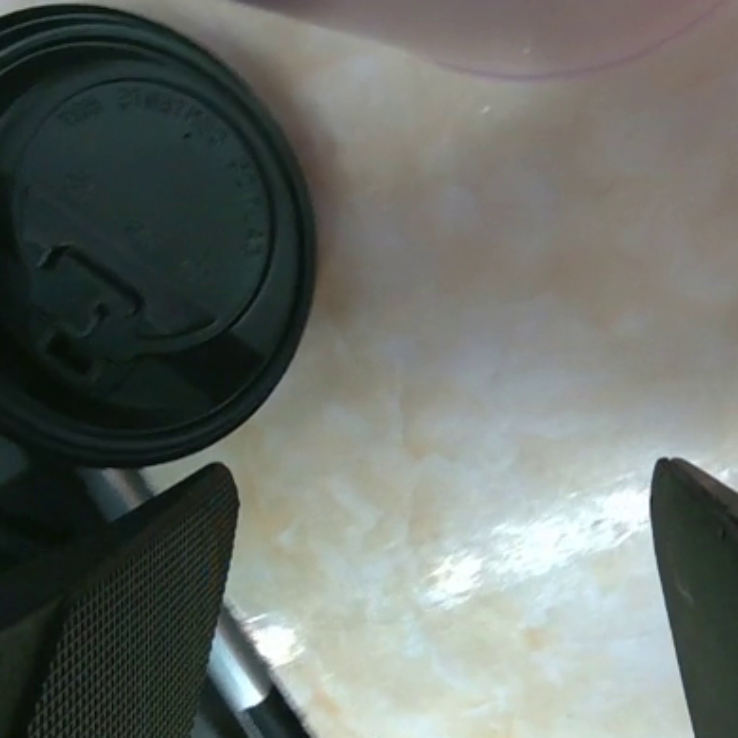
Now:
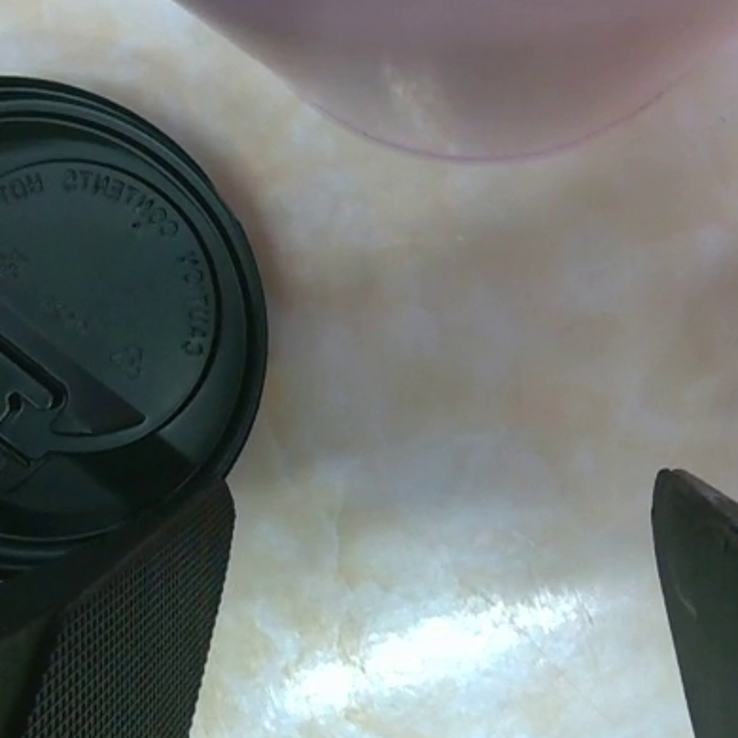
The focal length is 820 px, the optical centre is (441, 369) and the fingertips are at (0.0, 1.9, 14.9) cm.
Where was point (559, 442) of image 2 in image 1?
[606, 308]
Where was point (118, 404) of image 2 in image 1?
[190, 306]
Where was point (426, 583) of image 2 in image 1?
[487, 452]
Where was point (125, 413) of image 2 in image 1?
[198, 314]
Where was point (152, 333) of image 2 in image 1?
[214, 238]
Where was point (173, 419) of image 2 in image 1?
[241, 316]
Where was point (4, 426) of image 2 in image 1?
[95, 334]
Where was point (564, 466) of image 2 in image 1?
[613, 330]
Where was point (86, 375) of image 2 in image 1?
[159, 282]
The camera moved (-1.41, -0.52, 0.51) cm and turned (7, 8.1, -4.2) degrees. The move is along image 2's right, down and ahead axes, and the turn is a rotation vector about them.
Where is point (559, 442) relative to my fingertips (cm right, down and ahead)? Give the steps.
Match in image 1: (606, 308)
Lens distortion: small
Corrected for the turn = (606, 308) rotated by (-7, -8.1, 4.2) degrees = (488, 416)
Shift in x = 488 - 559 = -71 px
Pixels from centre = 488 - 441 = 47 px
Depth = (focal length × move right - pixels from centre × move ahead) / shift = (820 × (-1.41) - 47 × 0.51) / (-71) = (-1156.2 - 23.97) / (-71) = -1180.17 / (-71) = 16.6 cm
Right of the camera = (x - centre x) × depth / focal length = (559 - 441) × 16.6 / 820 = 2.4 cm
Down from the camera = (y - centre y) × depth / focal length = (442 - 369) × 16.6 / 820 = 1.5 cm
From the fingertips = (right, down, depth) - fingertips = (2.4, 1.5, 16.6) - (0.0, 1.9, 14.9) = (2.4, -0.4, 1.7) cm
Between the fingers? maybe
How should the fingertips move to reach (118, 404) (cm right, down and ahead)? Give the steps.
Match in image 1: (190, 306)
Lens distortion: small
Corrected for the turn = (190, 306) rotated by (-7, -8.1, 4.2) degrees = (60, 382)
Shift in x = 60 - 118 = -58 px
Pixels from centre = 60 - 441 = -381 px
Depth = (focal length × move right - pixels from centre × move ahead) / shift = (820 × (-1.41) - (-381) × 0.51) / (-58) = (-1156.2 - (-194.31)) / (-58) = -961.89 / (-58) = 16.6 cm
Right of the camera = (x - centre x) × depth / focal length = (118 - 441) × 16.6 / 820 = -6.5 cm
Down from the camera = (y - centre y) × depth / focal length = (404 - 369) × 16.6 / 820 = 0.7 cm
From the fingertips = (right, down, depth) - fingertips = (-6.5, 0.7, 16.6) - (0.0, 1.9, 14.9) = (-6.5, -1.2, 1.7) cm
Between the fingers? no
